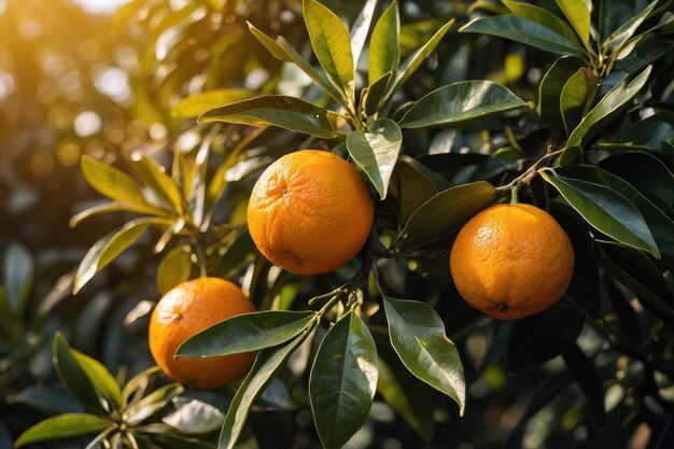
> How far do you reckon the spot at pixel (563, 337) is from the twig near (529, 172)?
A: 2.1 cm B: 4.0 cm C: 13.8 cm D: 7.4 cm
C
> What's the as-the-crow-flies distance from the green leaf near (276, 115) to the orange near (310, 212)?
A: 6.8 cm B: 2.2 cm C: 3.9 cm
A
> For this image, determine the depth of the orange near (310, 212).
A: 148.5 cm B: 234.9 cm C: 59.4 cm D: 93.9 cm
C
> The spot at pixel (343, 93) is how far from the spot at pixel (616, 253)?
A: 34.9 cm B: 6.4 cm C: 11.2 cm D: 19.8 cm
D
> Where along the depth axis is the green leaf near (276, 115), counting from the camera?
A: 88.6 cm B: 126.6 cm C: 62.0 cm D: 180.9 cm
C
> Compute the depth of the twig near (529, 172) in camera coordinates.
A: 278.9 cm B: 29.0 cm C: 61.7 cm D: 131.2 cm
C
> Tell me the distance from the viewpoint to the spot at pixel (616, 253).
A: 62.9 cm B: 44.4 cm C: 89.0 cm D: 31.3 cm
A
